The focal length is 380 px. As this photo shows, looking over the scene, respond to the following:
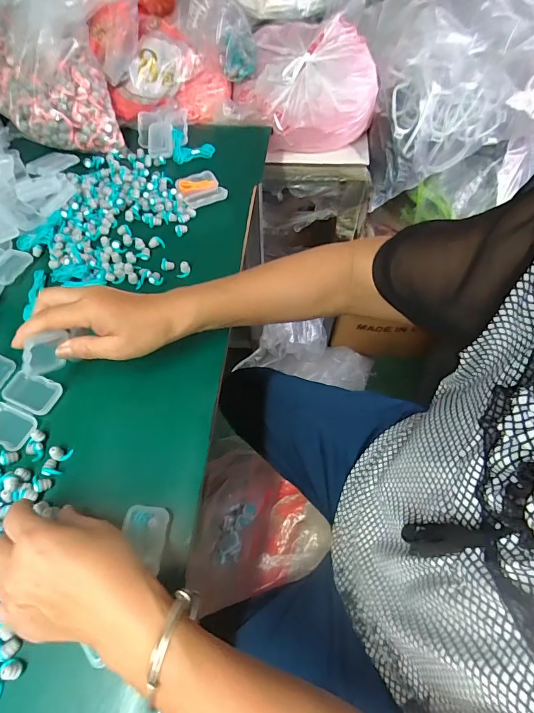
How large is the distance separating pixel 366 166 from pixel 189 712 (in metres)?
0.778

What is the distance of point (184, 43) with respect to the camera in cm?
61.8

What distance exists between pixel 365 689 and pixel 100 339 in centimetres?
42.4

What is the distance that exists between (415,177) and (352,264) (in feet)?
1.537

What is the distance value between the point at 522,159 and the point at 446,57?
9.72 inches

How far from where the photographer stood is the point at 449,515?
27.1 centimetres

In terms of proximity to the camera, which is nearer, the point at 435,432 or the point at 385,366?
the point at 435,432

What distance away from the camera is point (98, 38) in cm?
57.6

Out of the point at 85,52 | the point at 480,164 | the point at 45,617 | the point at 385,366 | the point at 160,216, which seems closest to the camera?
the point at 45,617

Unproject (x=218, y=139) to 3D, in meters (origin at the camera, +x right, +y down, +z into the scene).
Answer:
(-0.085, -0.367, 0.670)

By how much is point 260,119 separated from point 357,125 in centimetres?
16.6

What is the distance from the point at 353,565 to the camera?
38.2 cm

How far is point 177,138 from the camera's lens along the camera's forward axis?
23.17 inches

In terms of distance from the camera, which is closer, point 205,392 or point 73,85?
point 205,392

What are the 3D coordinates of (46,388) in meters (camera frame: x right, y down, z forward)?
(-0.227, 0.035, 0.380)

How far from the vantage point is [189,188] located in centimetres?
53.7

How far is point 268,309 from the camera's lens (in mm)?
384

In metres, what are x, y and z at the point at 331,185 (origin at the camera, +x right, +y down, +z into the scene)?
(0.120, -0.317, 0.740)

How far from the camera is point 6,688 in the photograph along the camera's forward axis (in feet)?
0.839

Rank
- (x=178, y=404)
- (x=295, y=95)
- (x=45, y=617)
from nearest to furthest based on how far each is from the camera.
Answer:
(x=45, y=617), (x=178, y=404), (x=295, y=95)

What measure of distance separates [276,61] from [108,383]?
620 millimetres

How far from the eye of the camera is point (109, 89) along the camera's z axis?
601 millimetres

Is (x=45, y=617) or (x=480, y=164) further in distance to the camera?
(x=480, y=164)
